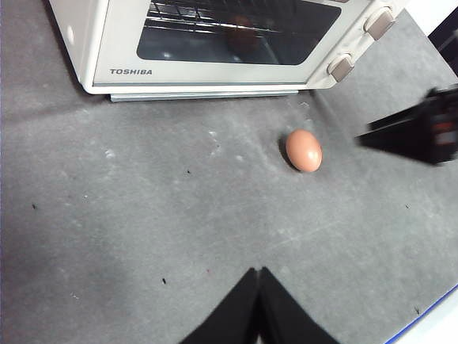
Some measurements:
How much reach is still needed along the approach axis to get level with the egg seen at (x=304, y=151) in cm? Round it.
34
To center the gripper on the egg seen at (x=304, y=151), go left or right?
right
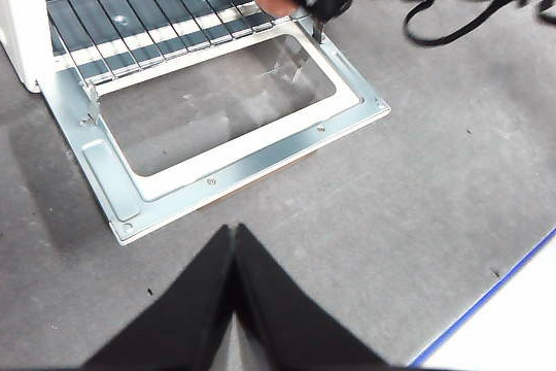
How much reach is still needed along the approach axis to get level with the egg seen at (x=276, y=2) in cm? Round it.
34
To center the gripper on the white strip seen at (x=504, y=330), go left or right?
right
